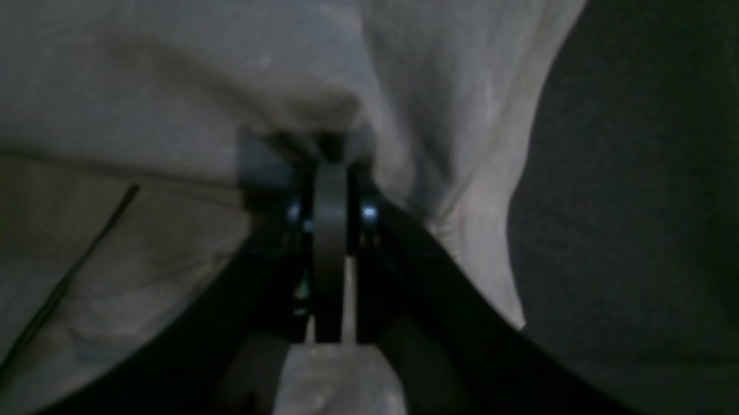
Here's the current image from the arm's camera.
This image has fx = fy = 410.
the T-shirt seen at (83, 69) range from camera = 11.5 cm
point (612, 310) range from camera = 19.1 cm
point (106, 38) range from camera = 11.4 cm
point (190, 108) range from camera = 12.3 cm
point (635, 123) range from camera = 16.3 cm
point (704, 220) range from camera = 18.5 cm
